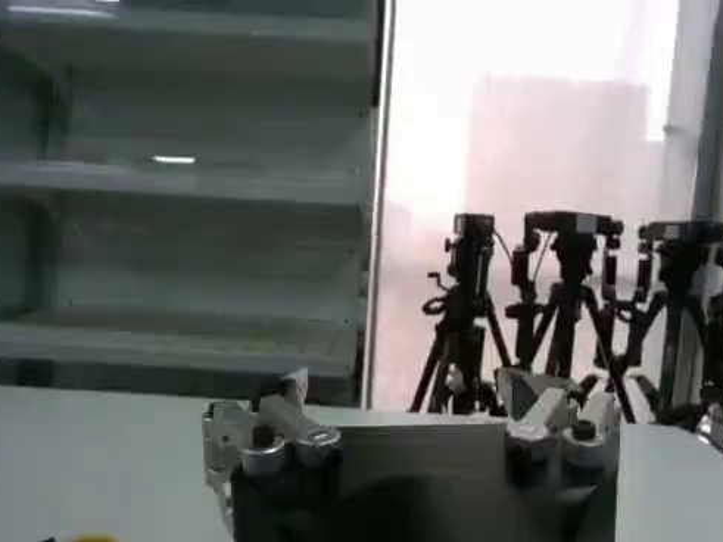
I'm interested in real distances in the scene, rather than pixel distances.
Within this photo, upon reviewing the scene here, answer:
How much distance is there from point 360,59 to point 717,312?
99.8cm

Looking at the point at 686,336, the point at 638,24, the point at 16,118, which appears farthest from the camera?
the point at 638,24

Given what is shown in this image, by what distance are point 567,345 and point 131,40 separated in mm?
1248

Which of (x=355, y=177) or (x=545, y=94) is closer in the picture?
(x=355, y=177)

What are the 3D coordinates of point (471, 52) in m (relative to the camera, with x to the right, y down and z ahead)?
(0.350, -0.688, 1.526)

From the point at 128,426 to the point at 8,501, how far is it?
14.3cm

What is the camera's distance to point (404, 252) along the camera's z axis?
148.6cm

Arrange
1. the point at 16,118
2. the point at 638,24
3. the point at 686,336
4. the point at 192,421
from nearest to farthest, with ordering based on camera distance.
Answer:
1. the point at 192,421
2. the point at 686,336
3. the point at 16,118
4. the point at 638,24

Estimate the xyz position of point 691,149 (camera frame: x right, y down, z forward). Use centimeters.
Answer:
(109.0, -40.1, 153.2)

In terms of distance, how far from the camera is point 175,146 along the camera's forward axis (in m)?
1.429

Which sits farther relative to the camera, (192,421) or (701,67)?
(701,67)

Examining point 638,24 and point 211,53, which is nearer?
point 211,53

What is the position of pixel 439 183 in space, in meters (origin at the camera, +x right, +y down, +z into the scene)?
(0.249, -0.275, 1.534)

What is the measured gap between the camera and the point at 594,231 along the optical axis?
114.8 cm

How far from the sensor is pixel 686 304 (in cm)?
113.0

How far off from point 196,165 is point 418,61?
746 mm

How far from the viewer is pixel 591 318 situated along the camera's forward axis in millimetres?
1312

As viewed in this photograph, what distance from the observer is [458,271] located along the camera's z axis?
3.767 feet

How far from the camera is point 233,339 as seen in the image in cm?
116.0

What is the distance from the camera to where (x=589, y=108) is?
1.535 m

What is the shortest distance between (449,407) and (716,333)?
1.997 feet

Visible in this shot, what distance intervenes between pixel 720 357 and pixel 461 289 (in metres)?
0.594

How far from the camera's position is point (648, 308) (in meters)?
1.212
